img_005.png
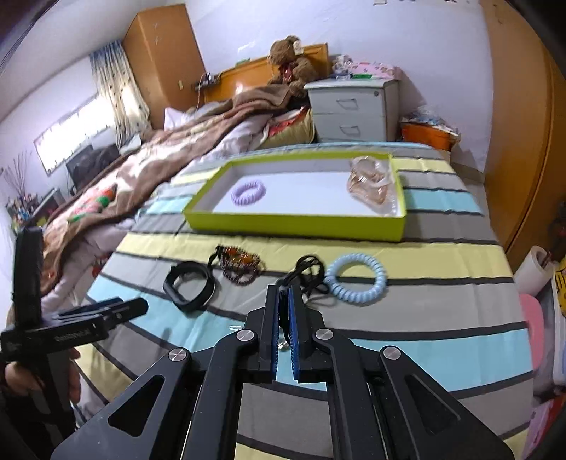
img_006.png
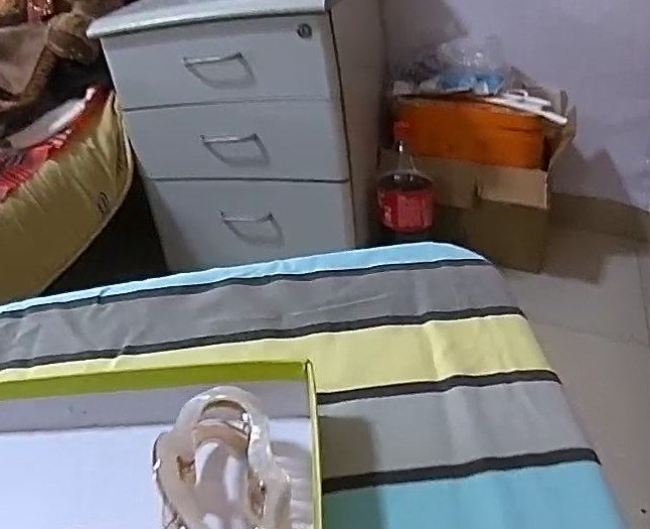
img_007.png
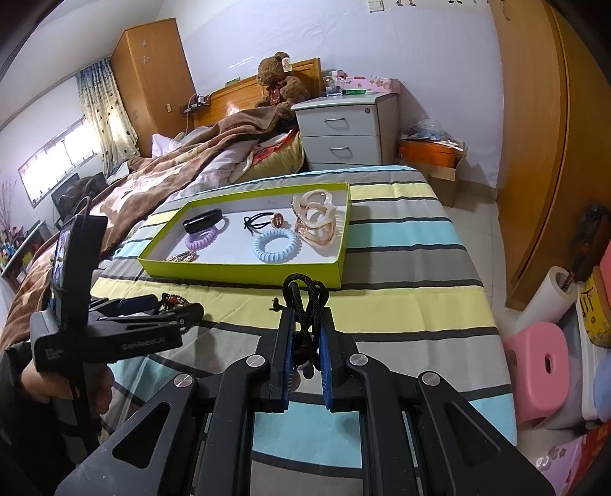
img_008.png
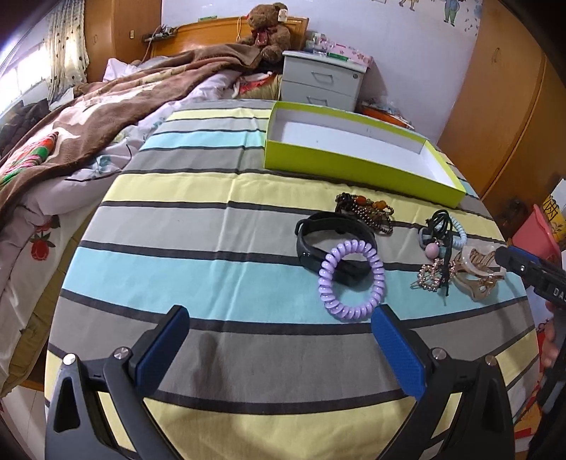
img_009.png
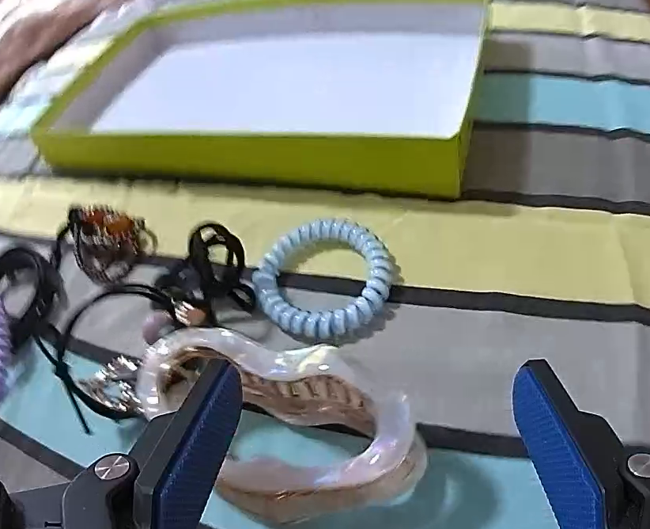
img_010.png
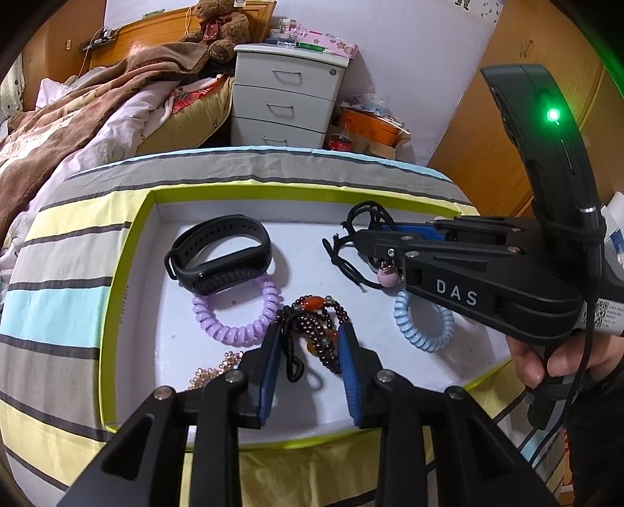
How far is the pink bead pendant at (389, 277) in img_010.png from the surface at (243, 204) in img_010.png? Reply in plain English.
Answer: The distance from the pink bead pendant at (389, 277) in img_010.png to the surface at (243, 204) in img_010.png is 11.4 cm.
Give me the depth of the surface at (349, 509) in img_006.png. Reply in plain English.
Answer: Relative to the camera, the surface at (349, 509) in img_006.png sits at a depth of 24.2 cm.
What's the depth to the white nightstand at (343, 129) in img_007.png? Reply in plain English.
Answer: Looking through the camera, the white nightstand at (343, 129) in img_007.png is about 89.9 cm away.
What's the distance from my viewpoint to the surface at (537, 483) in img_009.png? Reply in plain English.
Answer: From the lens, the surface at (537, 483) in img_009.png is about 12.7 cm away.
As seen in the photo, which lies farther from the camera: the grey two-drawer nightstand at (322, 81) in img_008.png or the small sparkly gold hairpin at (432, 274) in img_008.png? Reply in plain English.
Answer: Between the grey two-drawer nightstand at (322, 81) in img_008.png and the small sparkly gold hairpin at (432, 274) in img_008.png, the one lying at greater depth is the grey two-drawer nightstand.
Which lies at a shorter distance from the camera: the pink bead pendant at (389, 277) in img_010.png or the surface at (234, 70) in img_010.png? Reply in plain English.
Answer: For the pink bead pendant at (389, 277) in img_010.png versus the surface at (234, 70) in img_010.png, closer to the camera is the pink bead pendant at (389, 277) in img_010.png.
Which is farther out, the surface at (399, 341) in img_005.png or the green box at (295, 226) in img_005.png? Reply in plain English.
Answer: Between the surface at (399, 341) in img_005.png and the green box at (295, 226) in img_005.png, the more distant from the lens is the green box at (295, 226) in img_005.png.
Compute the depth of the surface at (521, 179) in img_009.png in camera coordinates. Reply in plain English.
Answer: Relative to the camera, the surface at (521, 179) in img_009.png sits at a depth of 19.8 cm.
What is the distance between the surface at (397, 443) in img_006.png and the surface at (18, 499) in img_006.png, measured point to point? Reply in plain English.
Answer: Measured point to point, the surface at (397, 443) in img_006.png and the surface at (18, 499) in img_006.png are 17.8 cm apart.
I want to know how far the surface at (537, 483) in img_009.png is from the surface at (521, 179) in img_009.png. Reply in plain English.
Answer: The distance separating the surface at (537, 483) in img_009.png and the surface at (521, 179) in img_009.png is roughly 12.8 cm.
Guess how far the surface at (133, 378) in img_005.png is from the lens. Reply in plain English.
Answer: From the lens, the surface at (133, 378) in img_005.png is about 14.5 cm away.
